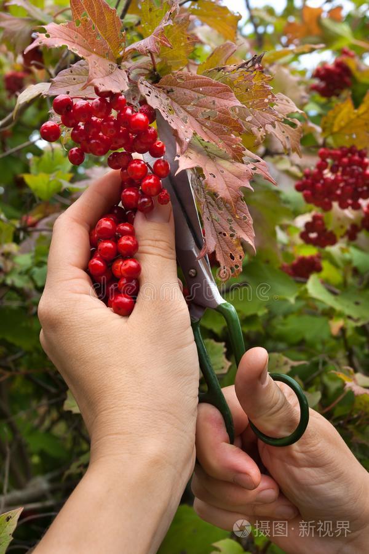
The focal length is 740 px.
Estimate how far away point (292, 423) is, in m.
0.37
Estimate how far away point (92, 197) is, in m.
0.36
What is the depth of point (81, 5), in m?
0.32
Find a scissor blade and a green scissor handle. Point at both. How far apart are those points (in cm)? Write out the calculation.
Scissor blade: at (188, 233), depth ≈ 35.2 cm
Green scissor handle: at (217, 391), depth ≈ 36.5 cm
Offset in the image plane ≈ 7.8 cm
Depth offset = 36.5 − 35.2 = 1.3 cm
Total distance = √(offset in the image plane² + depth offset²) = √(7.8² + 1.3²) = 7.9 cm
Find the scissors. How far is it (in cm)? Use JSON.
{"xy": [211, 297], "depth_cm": 35.0}
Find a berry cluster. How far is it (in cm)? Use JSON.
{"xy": [115, 138], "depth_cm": 33.0}
